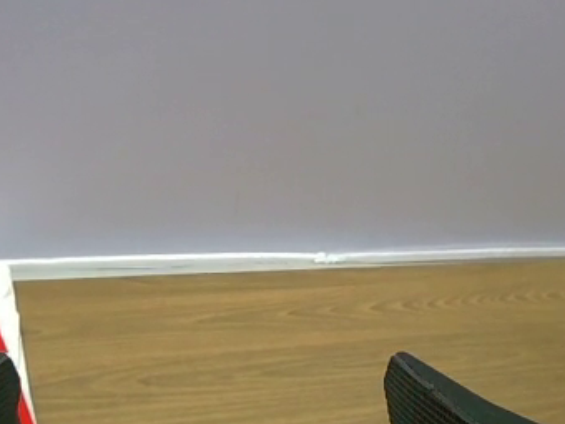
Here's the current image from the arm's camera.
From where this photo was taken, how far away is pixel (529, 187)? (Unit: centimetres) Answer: Somewhere near 77 cm.
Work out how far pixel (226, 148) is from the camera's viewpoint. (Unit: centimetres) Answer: Somewhere near 65 cm.
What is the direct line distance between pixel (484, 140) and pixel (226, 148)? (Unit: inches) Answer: My estimate is 11 in.
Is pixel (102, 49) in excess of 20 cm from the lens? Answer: Yes.
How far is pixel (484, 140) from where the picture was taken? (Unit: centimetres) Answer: Looks like 71 cm.
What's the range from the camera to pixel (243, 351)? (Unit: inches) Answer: 24 in or so.
